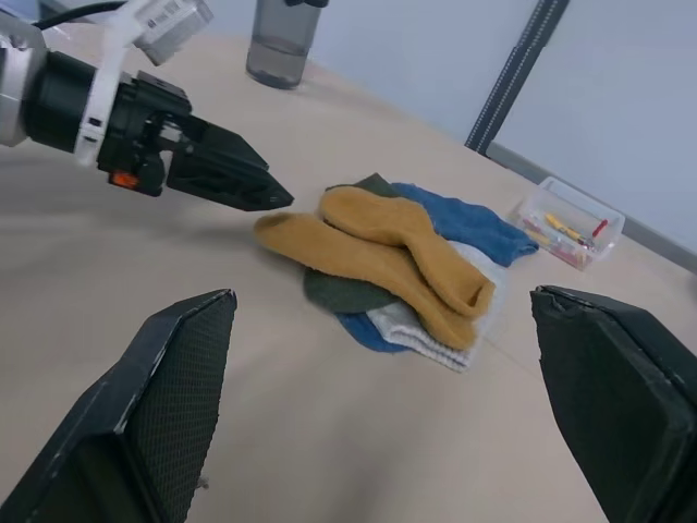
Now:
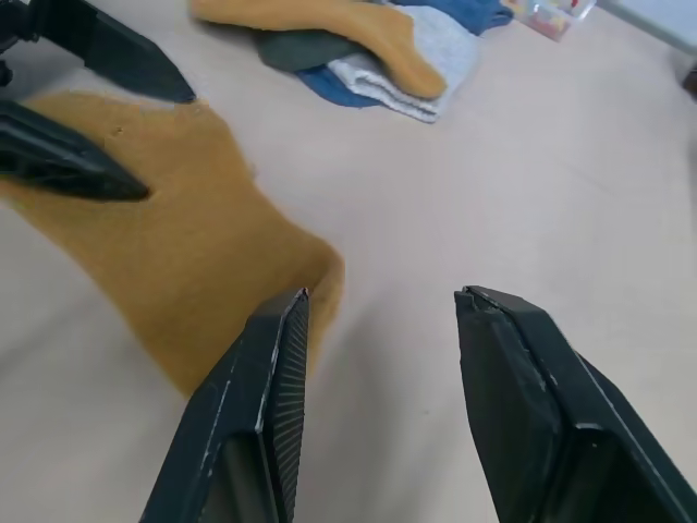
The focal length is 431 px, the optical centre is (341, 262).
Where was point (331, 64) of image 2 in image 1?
[370, 313]
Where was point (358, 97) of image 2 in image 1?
[392, 345]
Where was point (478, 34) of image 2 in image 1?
[507, 266]
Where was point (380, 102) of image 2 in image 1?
[413, 349]
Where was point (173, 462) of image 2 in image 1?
on the gripper
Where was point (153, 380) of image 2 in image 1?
out of view
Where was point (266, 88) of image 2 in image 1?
[307, 330]
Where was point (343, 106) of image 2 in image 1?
[376, 351]
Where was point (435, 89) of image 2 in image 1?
[466, 340]
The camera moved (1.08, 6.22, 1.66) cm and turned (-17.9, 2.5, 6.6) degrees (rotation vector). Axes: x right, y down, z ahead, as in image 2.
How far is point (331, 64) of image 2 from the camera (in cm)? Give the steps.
Match in image 1: (370, 313)
Lens distortion: small
Without the rotation = (370, 313) rotated by (17.9, -2.5, -6.6) degrees = (349, 175)
Disparity in y = 175 - 64 = 111 px
Pixels from centre = 175 - 262 = -87 px
Depth = (focal length · move down - pixels from centre · move ahead) / disparity = (431 · 6.22 - (-87) · 1.66) / 111 = (2680.82 - (-144.42)) / 111 = 2825.24 / 111 = 25.5 cm
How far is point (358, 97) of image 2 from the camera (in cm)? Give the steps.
Match in image 1: (392, 345)
Lens distortion: small
Without the rotation = (392, 345) rotated by (17.9, -2.5, -6.6) degrees = (374, 204)
Disparity in y = 204 - 97 = 107 px
Pixels from centre = 204 - 262 = -58 px
Depth = (focal length · move down - pixels from centre · move ahead) / disparity = (431 · 6.22 - (-58) · 1.66) / 107 = (2680.82 - (-96.28)) / 107 = 2777.1 / 107 = 26.0 cm
